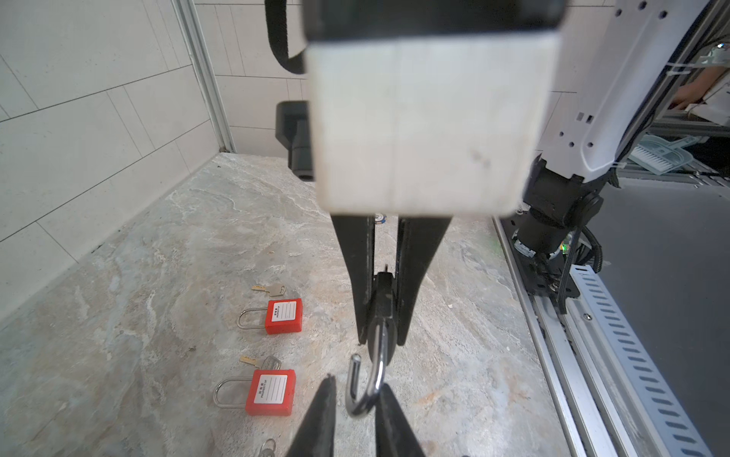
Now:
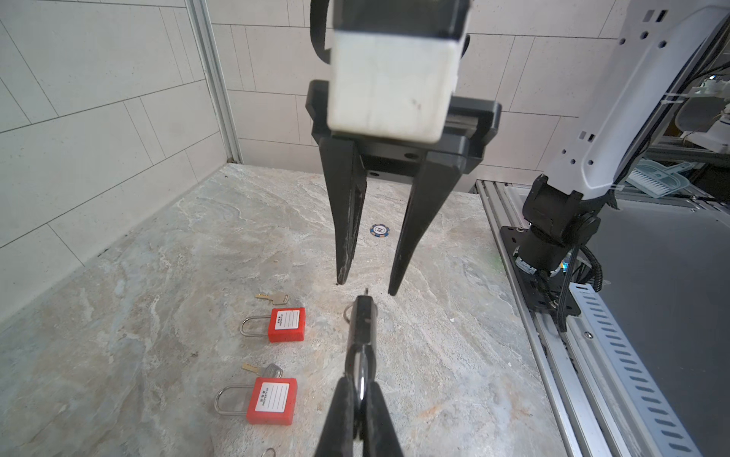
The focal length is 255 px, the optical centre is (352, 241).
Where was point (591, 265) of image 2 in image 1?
[591, 246]
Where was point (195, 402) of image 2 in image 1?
[194, 396]
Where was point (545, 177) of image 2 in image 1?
[544, 161]
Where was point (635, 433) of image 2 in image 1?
[633, 412]
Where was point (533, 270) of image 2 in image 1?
[532, 253]
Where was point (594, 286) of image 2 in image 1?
[593, 268]
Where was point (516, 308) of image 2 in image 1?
[515, 292]
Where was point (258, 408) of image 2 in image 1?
[257, 400]
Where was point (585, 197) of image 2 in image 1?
[586, 179]
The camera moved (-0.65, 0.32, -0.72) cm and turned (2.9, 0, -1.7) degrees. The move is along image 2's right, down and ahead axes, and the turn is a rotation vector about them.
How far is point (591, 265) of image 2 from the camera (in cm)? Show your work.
In image 1: (591, 246)
Lens distortion: small
With the camera's turn undone = (591, 246) rotated by (-2.9, 0, 1.7) degrees = (591, 266)
Parallax in y = 266 − 265 = 1 px, too small to triangulate
Depth by eye ≈ 45.0 cm
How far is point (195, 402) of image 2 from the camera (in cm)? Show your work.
In image 1: (194, 396)
Lens distortion: small, but non-square pixels can throw off triangulation
Depth by eye ≈ 28.8 cm
